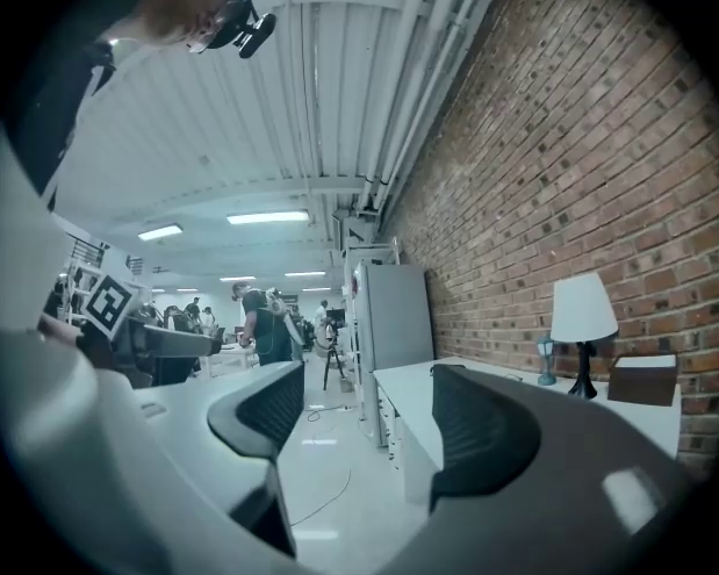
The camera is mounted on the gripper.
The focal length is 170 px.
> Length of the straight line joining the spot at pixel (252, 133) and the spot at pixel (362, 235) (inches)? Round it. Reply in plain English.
Between the spot at pixel (252, 133) and the spot at pixel (362, 235), the distance is 81 inches.
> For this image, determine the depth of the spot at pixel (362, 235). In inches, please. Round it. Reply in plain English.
The camera sees the spot at pixel (362, 235) at a depth of 110 inches.
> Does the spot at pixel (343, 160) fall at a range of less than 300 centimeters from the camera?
yes
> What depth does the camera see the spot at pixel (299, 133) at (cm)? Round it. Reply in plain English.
From the lens, the spot at pixel (299, 133) is about 141 centimeters away.
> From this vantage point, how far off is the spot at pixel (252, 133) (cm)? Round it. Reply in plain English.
From the lens, the spot at pixel (252, 133) is about 129 centimeters away.
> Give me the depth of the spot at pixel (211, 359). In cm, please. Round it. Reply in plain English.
The camera is separated from the spot at pixel (211, 359) by 166 centimeters.
